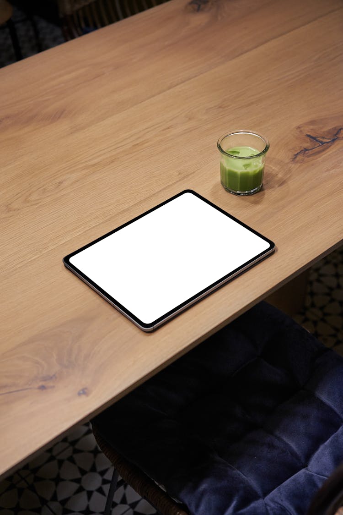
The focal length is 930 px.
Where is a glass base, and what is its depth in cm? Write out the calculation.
Location: (243, 192)
Opposite edges: (224, 189), (260, 190)
Size in pixels = √((260 − 224)² + (190 − 189)²) = 36 px
True size ≈ 5.9 cm
Depth = focal length × true size / size in pixels = 930 × 5.9 / 36 = 152.4 cm
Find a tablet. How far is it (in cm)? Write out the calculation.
Location: (168, 259)
Opposite edges: (85, 282), (260, 234)
Size in pixels = √((260 − 85)² + (282 − 234)²) = 181 px
True size ≈ 27.6 cm
Depth = focal length × true size / size in pixels = 930 × 27.6 / 181 = 141.8 cm
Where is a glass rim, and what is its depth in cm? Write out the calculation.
Location: (243, 132)
Opposite edges: (217, 144), (269, 145)
Size in pixels = √((269 − 217)² + (145 − 144)²) = 52 px
True size ≈ 8.4 cm
Depth = focal length × true size / size in pixels = 930 × 8.4 / 52 = 150.2 cm
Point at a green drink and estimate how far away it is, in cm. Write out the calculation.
Location: (242, 161)
Opposite edges: (241, 194), (243, 130)
Size in pixels = √((243 − 241)² + (194 − 130)²) = 64 px
True size ≈ 10.3 cm
Depth = focal length × true size / size in pixels = 930 × 10.3 / 64 = 149.7 cm
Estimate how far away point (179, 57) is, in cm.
184.0
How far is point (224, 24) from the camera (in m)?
1.932
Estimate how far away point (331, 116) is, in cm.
165.9
